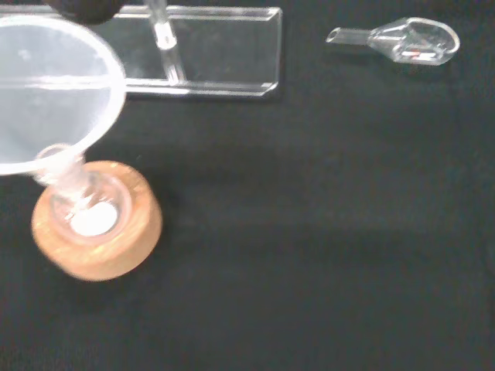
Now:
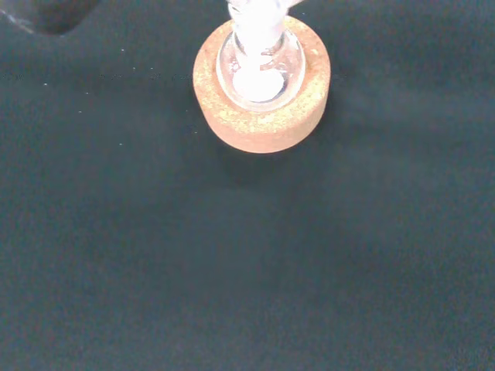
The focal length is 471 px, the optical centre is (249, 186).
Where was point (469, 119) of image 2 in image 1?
[277, 225]
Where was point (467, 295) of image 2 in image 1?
out of view
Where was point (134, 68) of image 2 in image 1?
out of view
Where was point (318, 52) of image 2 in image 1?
[140, 189]
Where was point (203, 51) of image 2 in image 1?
[45, 199]
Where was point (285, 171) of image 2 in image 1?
[127, 293]
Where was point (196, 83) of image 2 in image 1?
[38, 227]
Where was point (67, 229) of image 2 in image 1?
out of view
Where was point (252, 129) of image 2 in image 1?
[86, 259]
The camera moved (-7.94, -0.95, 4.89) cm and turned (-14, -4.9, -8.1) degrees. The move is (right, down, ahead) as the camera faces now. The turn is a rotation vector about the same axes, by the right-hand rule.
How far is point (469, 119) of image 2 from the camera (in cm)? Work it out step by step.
Match in image 1: (277, 225)
Lens distortion: small
Without the rotation = (277, 225) rotated by (14, 4.9, 8.1) degrees = (321, 116)
Disparity in x = 321 − 469 = -148 px
Pixels from centre = 321 − 249 = 72 px
Depth = (focal length × move right − pixels from centre × move ahead) ÷ disparity = (471 × (-7.94) − 72 × 4.89) ÷ (-148) = (-3739.74 − 352.08) ÷ (-148) = -4091.82 ÷ (-148) = 27.6 cm
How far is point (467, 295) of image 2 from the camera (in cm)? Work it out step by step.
Match in image 1: out of view, so can't triangulate
Depth by eye ≈ 25.4 cm
